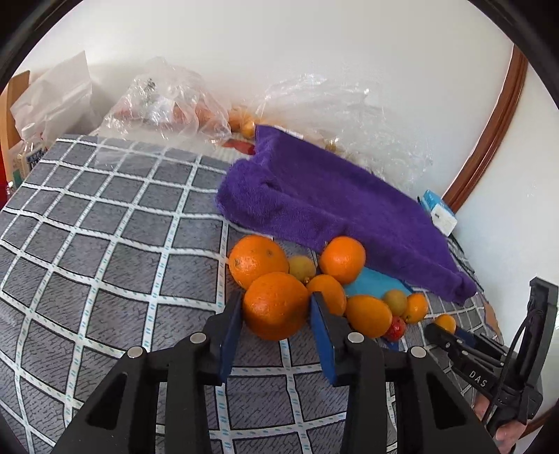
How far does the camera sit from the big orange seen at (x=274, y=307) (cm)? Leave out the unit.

10.2

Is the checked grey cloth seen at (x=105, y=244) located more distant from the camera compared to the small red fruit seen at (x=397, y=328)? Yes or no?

No.

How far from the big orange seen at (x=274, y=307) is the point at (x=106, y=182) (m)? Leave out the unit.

0.194

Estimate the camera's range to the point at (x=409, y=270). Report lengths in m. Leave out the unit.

0.217

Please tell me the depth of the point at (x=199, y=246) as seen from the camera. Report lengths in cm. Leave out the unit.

15.0

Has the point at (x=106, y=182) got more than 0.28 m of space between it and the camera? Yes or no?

No.

